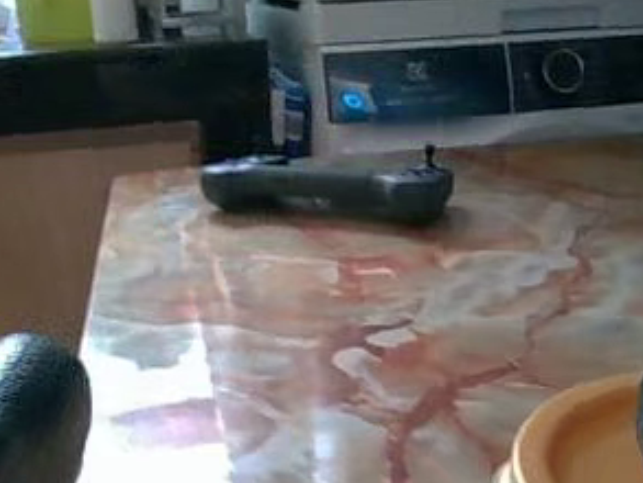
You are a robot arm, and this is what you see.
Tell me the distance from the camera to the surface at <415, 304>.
41.3 cm from the camera.
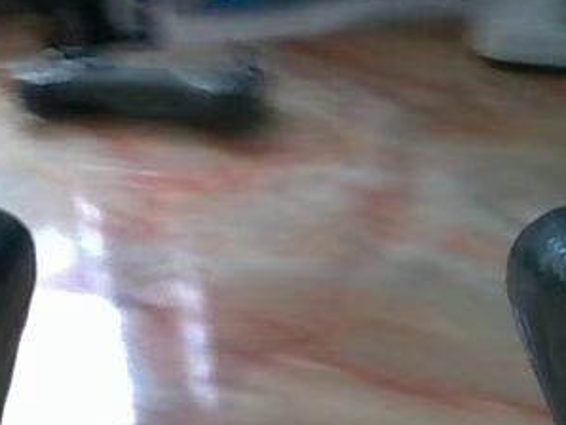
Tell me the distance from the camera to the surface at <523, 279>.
10.1 cm from the camera.
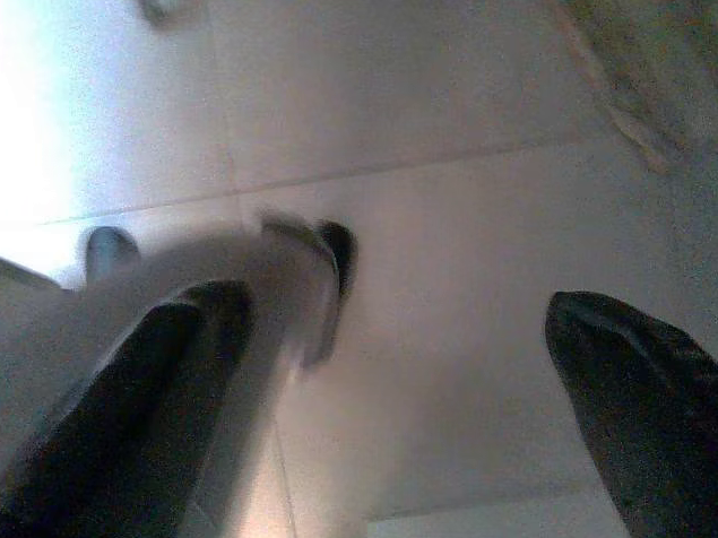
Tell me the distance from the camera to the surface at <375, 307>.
59.8 cm from the camera.
